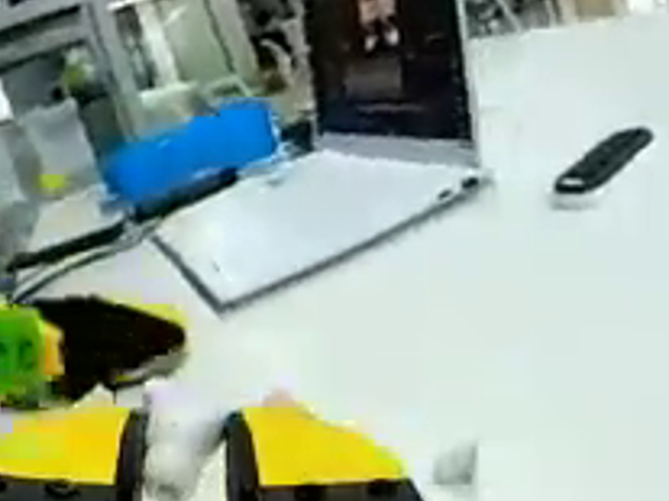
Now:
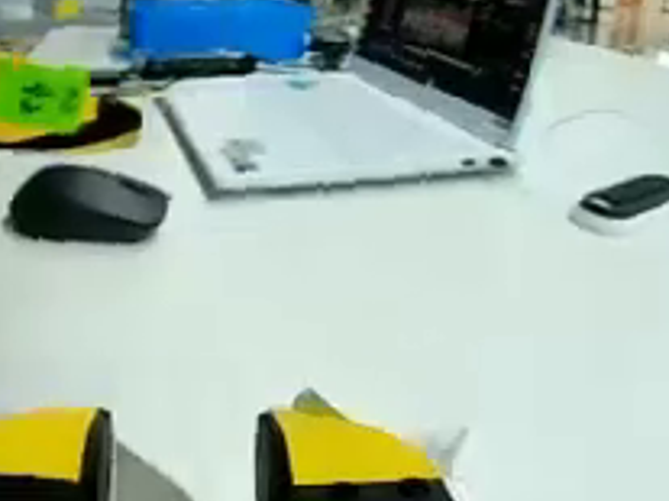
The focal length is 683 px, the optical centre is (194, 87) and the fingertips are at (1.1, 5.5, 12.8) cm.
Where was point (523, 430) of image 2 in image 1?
[546, 425]
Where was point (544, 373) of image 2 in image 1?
[547, 365]
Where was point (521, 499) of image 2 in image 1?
[544, 491]
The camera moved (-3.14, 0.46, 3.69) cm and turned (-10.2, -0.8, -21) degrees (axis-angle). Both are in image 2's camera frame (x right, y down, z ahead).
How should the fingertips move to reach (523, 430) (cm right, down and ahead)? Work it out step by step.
In image 1: (546, 425)
Lens distortion: too large to triangulate
Estimated depth ≈ 21.7 cm
Right of the camera ≈ 12.7 cm
Down from the camera ≈ 13.2 cm
Offset = (right, down, depth) − fingertips = (12.7, 13.2, 21.7) − (1.1, 5.5, 12.8) = (11.6, 7.7, 8.9) cm
Is that point where the fingertips would close? no
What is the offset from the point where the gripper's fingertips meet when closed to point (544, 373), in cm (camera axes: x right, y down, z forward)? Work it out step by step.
In image 1: (547, 365)
Lens distortion: too large to triangulate
Estimated depth ≈ 25.3 cm
Right of the camera ≈ 15.4 cm
Down from the camera ≈ 12.6 cm
Offset = (right, down, depth) − fingertips = (15.4, 12.6, 25.3) − (1.1, 5.5, 12.8) = (14.3, 7.1, 12.5) cm
Is that point where the fingertips would close? no
